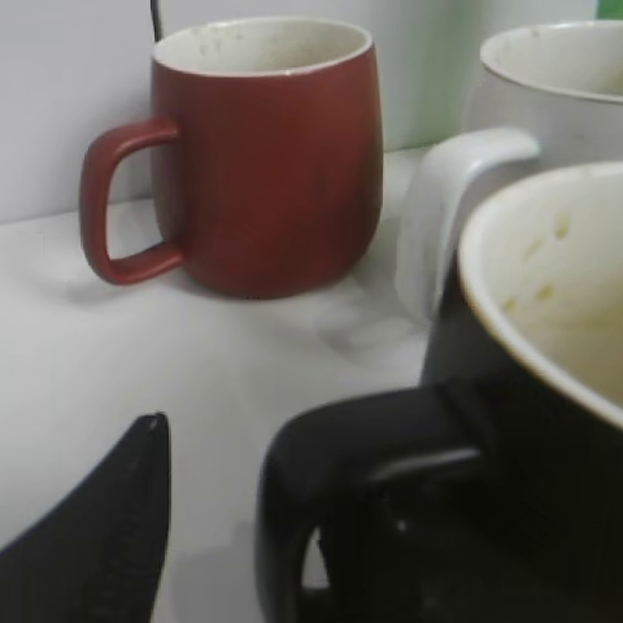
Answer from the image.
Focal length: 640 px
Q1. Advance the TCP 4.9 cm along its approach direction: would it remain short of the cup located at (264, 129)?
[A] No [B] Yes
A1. B

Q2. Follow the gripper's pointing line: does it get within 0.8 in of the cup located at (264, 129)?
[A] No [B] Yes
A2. A

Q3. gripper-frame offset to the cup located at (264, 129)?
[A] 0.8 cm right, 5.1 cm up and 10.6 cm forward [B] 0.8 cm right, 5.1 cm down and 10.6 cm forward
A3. A

